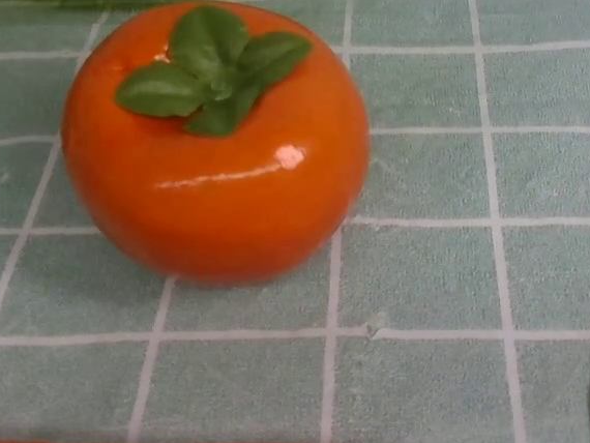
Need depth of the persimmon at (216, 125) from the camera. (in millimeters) around 242 mm
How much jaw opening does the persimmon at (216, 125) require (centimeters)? around 8.3 cm
